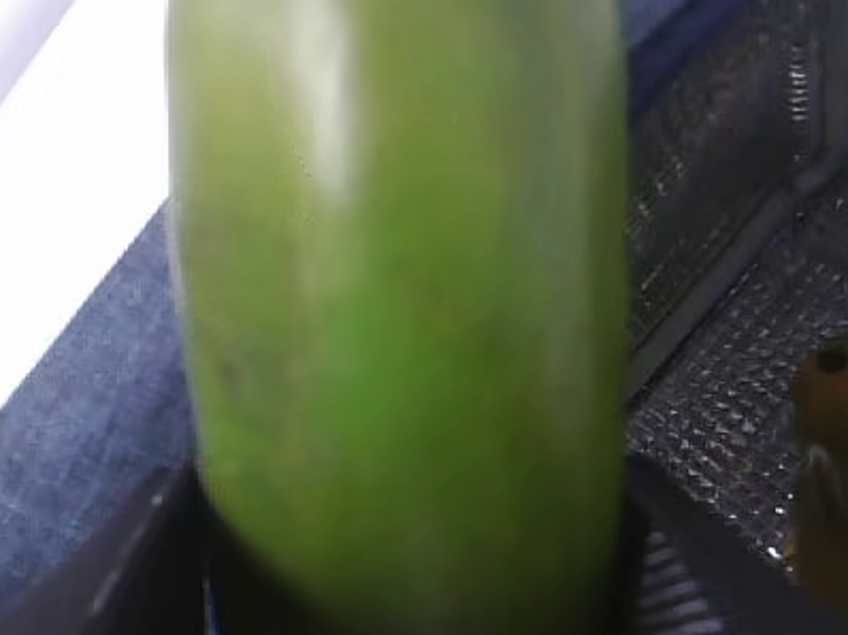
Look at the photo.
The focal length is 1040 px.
Please estimate the fingertips' distance from the cucumber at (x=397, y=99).

2.3 inches

